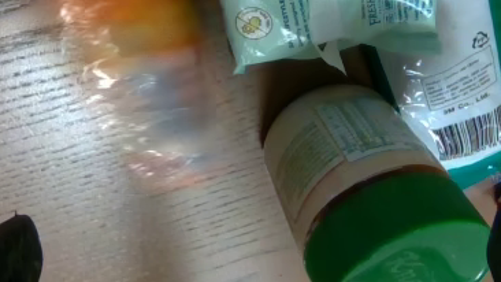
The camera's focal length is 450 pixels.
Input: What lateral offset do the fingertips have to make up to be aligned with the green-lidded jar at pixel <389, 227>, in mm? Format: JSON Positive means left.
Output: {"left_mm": -43}
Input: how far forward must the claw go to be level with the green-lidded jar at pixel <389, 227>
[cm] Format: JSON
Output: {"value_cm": 3.9}
